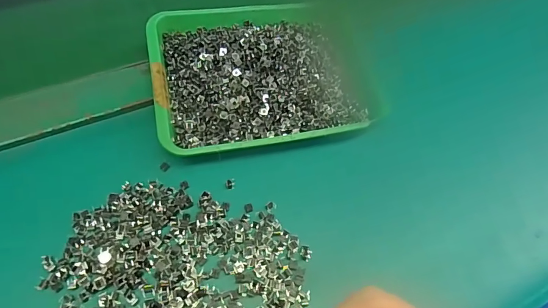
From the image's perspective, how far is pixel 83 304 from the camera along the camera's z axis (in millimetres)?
267

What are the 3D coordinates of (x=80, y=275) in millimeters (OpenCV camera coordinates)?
(-141, 88, 276)

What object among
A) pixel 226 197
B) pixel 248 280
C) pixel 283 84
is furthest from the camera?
pixel 283 84

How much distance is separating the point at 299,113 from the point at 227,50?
0.098m

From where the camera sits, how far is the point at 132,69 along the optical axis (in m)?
0.388

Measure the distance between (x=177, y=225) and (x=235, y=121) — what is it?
0.105 m

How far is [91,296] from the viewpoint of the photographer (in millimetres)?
271

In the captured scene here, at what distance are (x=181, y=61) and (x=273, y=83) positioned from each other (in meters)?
0.093

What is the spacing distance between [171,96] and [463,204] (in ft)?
0.956

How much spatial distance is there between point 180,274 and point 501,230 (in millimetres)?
270

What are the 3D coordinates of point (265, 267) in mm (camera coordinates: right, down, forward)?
(-7, 86, 293)

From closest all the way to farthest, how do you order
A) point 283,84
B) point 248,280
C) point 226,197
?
point 248,280 < point 226,197 < point 283,84

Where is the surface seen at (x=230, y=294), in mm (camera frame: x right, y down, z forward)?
(-32, 102, 280)

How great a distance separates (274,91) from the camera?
0.369 metres

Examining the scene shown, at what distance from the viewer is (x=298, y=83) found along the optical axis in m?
0.377

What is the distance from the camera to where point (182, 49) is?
0.382 meters

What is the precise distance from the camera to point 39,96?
35.4 centimetres

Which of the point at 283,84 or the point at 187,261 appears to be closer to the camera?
the point at 187,261

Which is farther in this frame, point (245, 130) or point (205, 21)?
point (205, 21)

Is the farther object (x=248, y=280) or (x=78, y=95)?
(x=78, y=95)

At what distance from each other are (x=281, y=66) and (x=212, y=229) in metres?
0.177

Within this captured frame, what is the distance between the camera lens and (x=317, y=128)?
0.361 m

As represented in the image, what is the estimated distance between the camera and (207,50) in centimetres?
37.9
